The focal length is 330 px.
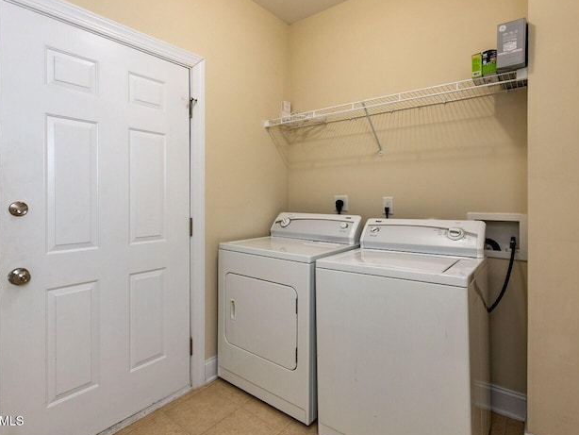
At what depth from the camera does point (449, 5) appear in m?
1.90

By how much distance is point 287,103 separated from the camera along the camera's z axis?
8.70ft

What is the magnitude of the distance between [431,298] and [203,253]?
135 centimetres

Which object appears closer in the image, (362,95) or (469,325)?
(469,325)

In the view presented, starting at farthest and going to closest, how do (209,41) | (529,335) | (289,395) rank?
1. (209,41)
2. (289,395)
3. (529,335)

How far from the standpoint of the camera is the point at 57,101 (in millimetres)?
1440

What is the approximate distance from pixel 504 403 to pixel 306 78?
2471 mm

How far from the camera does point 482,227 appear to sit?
5.36 ft

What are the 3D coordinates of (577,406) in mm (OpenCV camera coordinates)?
(1192, 780, 1358)

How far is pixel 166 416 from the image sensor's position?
1782mm

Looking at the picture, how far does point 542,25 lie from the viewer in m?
1.38

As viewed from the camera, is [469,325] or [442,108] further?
[442,108]

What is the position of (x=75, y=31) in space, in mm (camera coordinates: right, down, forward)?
(-977, -851, 1492)

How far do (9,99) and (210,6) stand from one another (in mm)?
1299

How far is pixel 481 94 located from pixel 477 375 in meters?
1.43

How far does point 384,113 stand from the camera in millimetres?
2167

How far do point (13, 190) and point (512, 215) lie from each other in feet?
7.66

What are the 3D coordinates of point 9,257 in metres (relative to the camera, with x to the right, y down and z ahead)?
(-1.14, 0.16, 1.34)

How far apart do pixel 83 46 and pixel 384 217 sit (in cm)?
190

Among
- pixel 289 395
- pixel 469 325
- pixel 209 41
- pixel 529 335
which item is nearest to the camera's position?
pixel 469 325

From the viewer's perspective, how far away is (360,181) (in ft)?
7.53

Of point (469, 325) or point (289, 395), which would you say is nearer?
point (469, 325)

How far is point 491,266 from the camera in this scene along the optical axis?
1804mm
